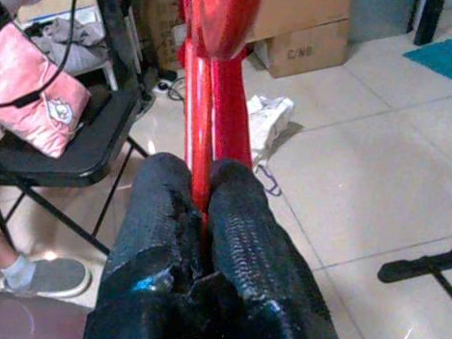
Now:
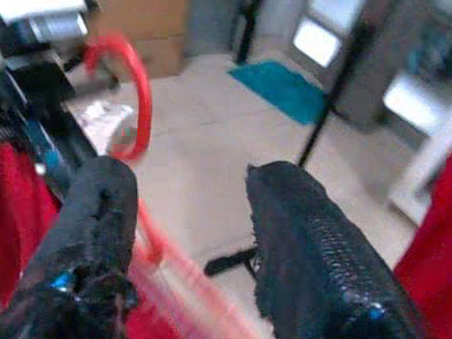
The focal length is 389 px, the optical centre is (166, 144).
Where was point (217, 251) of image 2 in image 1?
[395, 254]
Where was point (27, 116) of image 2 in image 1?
moved
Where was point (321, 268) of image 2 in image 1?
on the gripper
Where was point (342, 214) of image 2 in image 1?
on the gripper
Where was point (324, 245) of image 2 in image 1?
on the gripper
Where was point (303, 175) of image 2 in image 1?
on the gripper
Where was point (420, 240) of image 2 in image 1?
out of view
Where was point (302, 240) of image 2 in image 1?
on the gripper
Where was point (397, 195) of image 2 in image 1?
out of view
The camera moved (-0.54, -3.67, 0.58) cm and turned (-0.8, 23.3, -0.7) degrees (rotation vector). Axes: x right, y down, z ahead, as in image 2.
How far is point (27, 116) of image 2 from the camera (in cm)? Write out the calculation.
Match in image 1: it moved, so can't triangulate
Estimated depth ≈ 23.6 cm
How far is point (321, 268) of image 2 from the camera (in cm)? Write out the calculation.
Match in image 1: it moves with the camera, so can't triangulate
Estimated depth ≈ 6.2 cm
